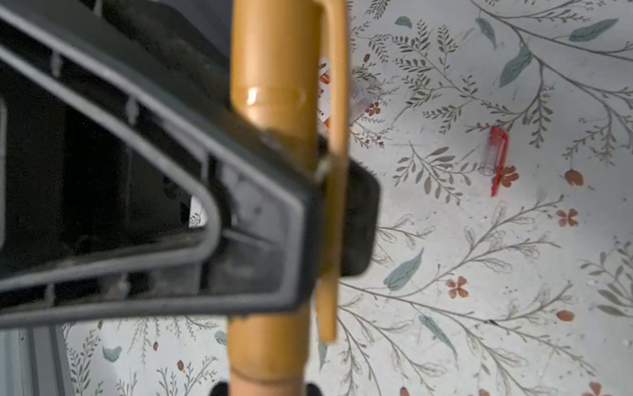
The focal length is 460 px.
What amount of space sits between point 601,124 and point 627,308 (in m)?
0.111

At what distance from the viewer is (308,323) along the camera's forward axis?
0.070 m

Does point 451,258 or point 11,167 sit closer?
point 11,167

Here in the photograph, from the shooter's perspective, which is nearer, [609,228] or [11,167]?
[11,167]

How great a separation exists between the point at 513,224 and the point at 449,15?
203 millimetres

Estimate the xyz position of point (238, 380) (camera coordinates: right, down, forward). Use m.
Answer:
(-0.012, 0.025, 0.070)

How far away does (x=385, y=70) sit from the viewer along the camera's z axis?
423 millimetres

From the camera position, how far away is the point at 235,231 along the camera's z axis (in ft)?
0.192

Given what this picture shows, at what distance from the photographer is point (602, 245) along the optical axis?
0.278m

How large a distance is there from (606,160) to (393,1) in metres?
0.255

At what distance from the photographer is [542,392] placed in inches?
10.23

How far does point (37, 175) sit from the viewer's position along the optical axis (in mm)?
80

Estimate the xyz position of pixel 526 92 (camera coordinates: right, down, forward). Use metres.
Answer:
(0.150, -0.073, 0.345)

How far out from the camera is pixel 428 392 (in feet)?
0.931

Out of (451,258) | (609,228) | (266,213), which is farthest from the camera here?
(451,258)

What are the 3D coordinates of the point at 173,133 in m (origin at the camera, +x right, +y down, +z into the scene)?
(-0.020, -0.008, 0.061)

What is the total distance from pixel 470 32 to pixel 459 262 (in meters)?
0.196

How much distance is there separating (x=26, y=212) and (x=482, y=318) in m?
0.265

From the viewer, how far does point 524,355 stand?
0.889ft

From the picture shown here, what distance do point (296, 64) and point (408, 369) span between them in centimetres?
26.7

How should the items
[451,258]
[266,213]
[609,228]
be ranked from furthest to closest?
[451,258]
[609,228]
[266,213]

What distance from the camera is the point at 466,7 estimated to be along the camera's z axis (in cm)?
41.2

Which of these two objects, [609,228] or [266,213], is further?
[609,228]
